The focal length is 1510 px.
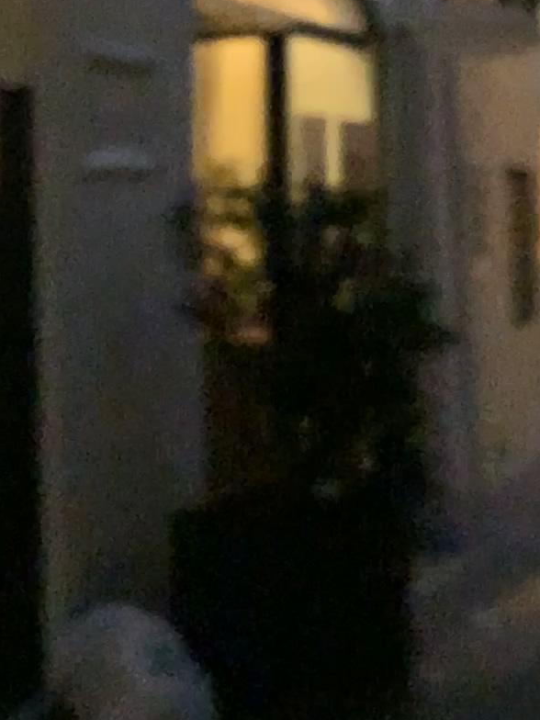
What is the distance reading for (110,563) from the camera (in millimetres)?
4496

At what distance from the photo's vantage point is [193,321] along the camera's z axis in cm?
470

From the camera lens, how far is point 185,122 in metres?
4.66

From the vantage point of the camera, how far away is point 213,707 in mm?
4248
